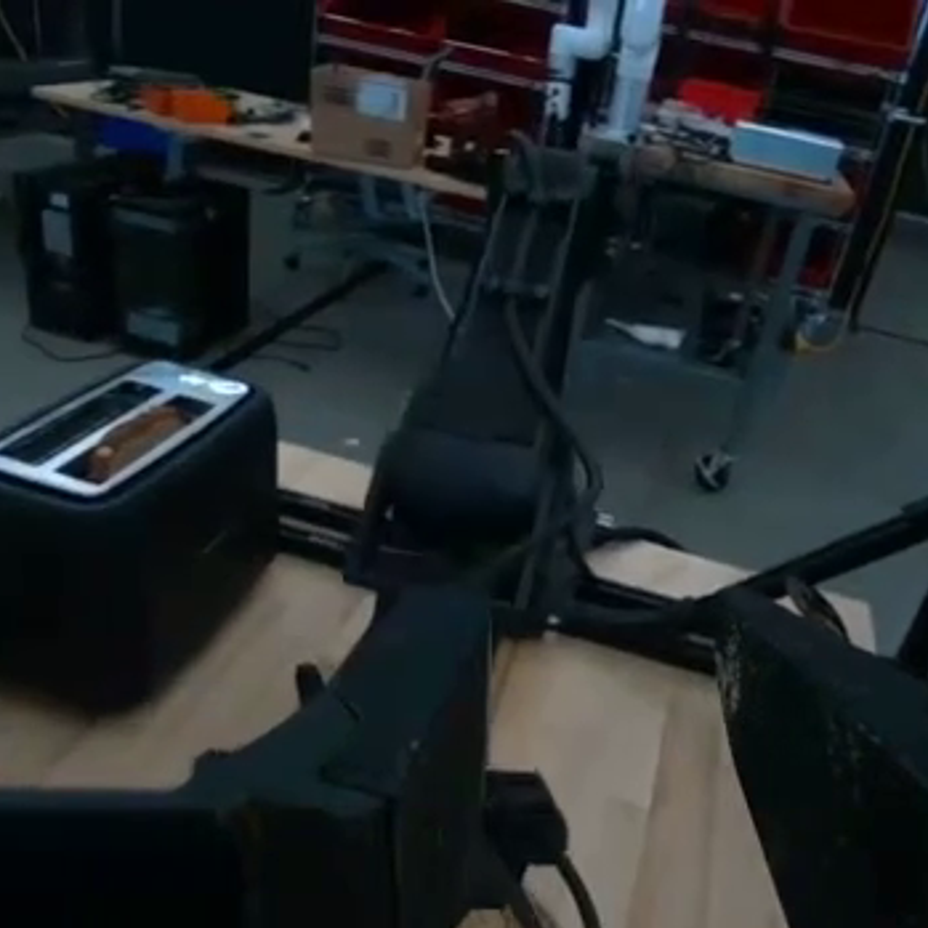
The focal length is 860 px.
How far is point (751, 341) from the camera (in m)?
3.331
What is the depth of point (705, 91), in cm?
311.1
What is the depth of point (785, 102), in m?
3.642
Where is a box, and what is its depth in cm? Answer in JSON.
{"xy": [365, 105], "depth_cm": 275.9}
